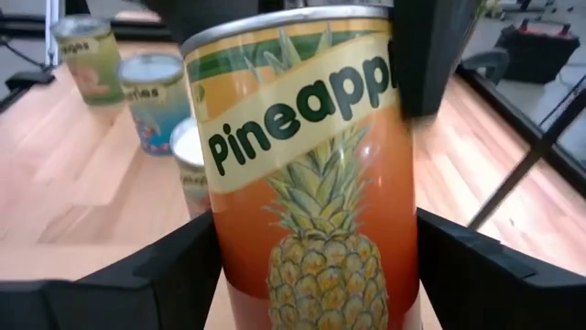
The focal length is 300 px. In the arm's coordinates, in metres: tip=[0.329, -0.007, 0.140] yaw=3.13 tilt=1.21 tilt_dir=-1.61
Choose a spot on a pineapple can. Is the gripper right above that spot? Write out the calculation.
Pineapple can: at (310, 165)
Spot straight below the gripper: (320, 218)
Gap right in the image ≈ -0.009 m
Gap up in the image ≈ -0.016 m (measured parallel to the ground, though from here the point appears above the landing spot)
Image right, in the arm's axes = (cos(yaw), sin(yaw)) = (cos(3.13), sin(3.13)) = (-1.000, 0.012)
Image up, in the arm's axes = (-sin(yaw), cos(yaw)) = (-0.012, -1.000)
Move = gap right × image right + gap up × image up = -0.009 × (-1.000, 0.012) + (-0.016) × (-0.012, -1.000) = (0.009, 0.016) m
Target = tip + move = (0.329, -0.007) + (0.009, 0.016) = (0.338, 0.009) m
Distance to move = √(0.009² + 0.016²) = 0.018 m
Lined up (within 0.02 m)? 0.018 < 0.02, so yes
